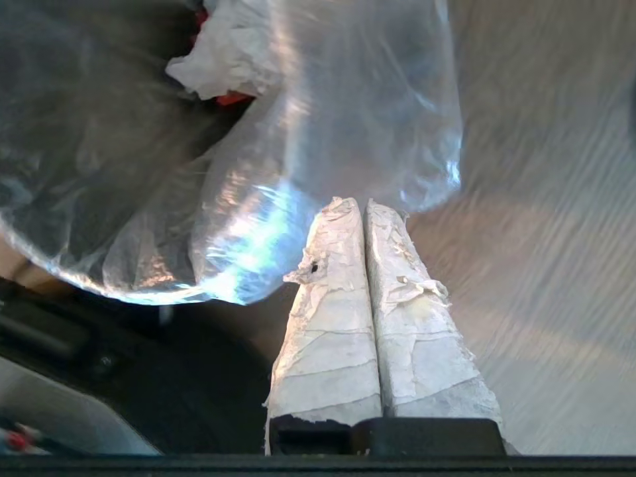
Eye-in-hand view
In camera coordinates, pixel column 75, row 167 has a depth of 254 millimetres.
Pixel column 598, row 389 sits 500 millimetres from the camera.
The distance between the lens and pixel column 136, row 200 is 267 millimetres.
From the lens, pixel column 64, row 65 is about 228 millimetres away.
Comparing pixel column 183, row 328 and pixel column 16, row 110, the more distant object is pixel column 183, row 328.
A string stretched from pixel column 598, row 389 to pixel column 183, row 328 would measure 528 millimetres.
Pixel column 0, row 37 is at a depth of 200 millimetres.
